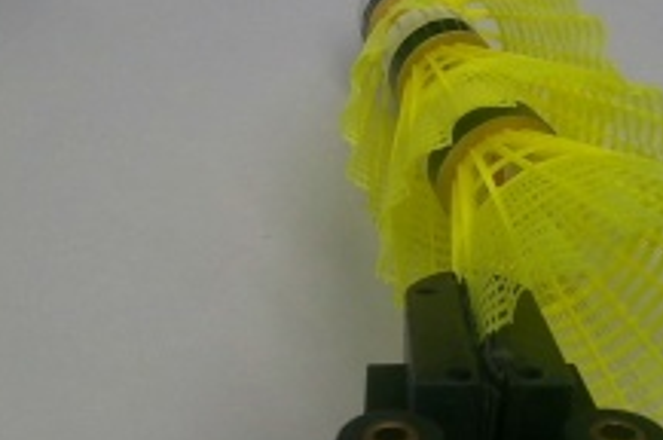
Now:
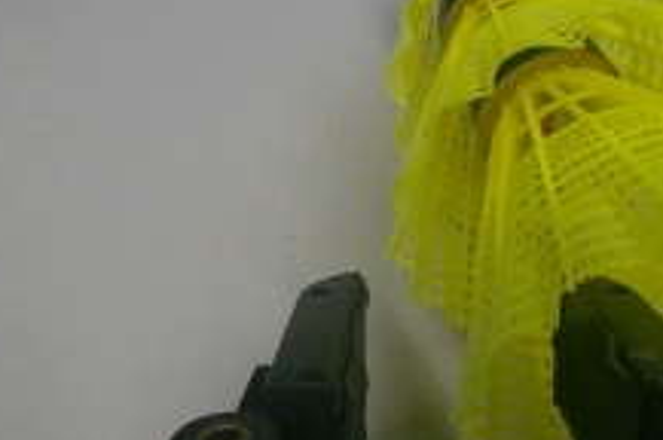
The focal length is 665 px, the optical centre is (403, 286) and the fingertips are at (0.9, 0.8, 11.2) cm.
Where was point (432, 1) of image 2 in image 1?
[382, 58]
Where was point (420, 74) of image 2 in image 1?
[371, 119]
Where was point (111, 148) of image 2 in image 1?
[112, 164]
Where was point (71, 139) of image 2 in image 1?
[77, 155]
